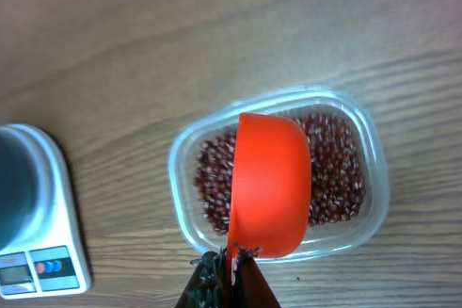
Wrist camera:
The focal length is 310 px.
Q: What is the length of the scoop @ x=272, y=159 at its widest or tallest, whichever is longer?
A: Best guess, 57 millimetres.
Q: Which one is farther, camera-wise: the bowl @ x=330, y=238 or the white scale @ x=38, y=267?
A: It would be the white scale.
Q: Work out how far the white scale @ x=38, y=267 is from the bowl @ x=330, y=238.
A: They're about 362 millimetres apart.
